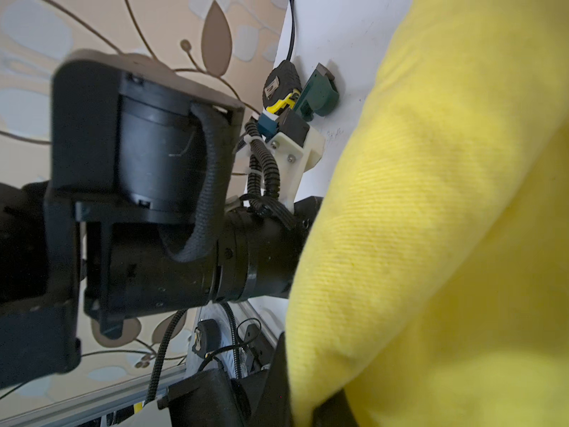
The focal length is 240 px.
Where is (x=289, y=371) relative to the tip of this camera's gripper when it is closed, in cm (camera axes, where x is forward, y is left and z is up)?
(-2.8, 0.4, 0.8)

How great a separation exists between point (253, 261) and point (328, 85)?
0.239 metres

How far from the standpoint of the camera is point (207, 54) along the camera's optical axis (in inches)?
18.45

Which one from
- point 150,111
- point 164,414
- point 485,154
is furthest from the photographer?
point 164,414

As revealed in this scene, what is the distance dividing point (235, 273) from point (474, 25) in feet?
0.506

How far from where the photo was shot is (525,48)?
69mm

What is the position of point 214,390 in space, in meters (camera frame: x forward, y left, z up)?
(0.252, 0.071, -0.170)

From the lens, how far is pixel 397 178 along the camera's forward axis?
67mm

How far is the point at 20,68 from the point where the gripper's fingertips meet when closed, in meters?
0.498

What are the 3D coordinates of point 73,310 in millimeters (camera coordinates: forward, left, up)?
(114, 95, -41)

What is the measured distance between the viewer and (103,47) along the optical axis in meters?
0.383

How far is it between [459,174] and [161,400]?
309 mm

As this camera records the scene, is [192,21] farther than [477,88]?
Yes

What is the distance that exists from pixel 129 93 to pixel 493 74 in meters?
0.123

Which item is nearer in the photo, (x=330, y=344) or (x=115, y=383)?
(x=330, y=344)

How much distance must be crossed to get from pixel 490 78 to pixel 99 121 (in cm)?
13.6

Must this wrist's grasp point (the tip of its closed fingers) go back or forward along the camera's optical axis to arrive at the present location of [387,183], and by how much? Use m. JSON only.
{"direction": "back", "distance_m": 0.028}

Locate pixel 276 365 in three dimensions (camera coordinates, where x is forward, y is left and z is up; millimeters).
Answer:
(77, 2, -45)

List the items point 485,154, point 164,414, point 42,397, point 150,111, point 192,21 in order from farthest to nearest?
point 42,397, point 192,21, point 164,414, point 150,111, point 485,154

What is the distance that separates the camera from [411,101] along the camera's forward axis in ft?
0.231

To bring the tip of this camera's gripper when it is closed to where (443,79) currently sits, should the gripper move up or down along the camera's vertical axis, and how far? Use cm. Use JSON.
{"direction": "up", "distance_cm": 8.7}

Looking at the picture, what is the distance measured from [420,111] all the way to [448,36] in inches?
1.12

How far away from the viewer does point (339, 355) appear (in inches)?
2.76

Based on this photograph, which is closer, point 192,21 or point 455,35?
point 455,35

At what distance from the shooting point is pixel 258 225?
168 millimetres

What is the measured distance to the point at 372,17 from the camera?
0.903 feet

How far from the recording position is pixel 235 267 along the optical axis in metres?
0.155
